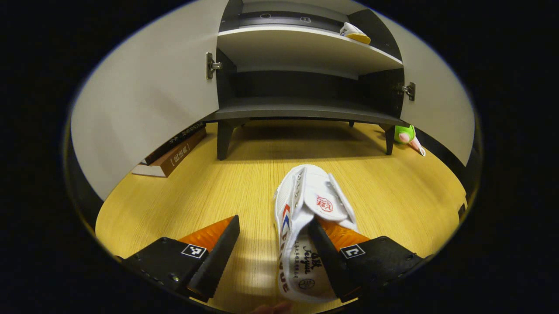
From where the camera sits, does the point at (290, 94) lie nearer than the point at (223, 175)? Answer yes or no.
No

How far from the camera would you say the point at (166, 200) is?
About 18.4 centimetres

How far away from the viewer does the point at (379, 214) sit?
About 16.5 centimetres

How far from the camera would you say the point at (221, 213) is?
About 18.0 centimetres

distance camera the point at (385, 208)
About 17.1 centimetres

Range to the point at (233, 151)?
About 33.4 centimetres

